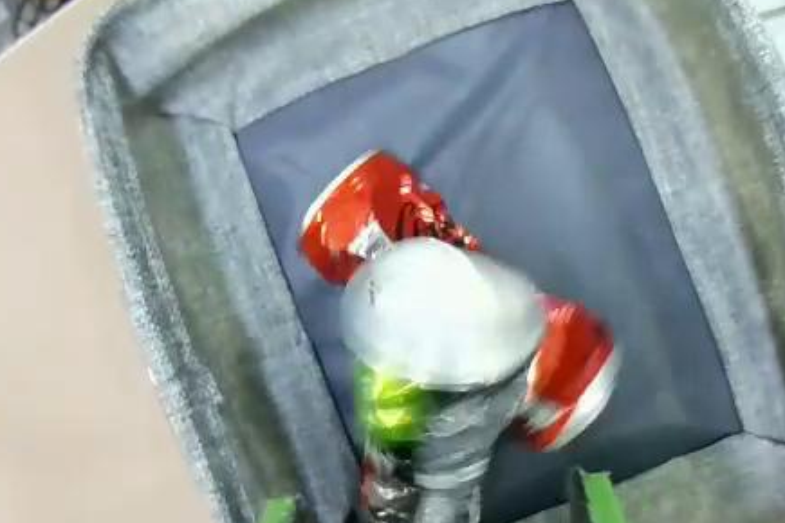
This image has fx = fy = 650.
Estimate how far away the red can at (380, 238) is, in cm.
23.8
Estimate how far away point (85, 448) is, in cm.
29.9
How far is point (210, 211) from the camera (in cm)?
27.0
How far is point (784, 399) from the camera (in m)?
0.25
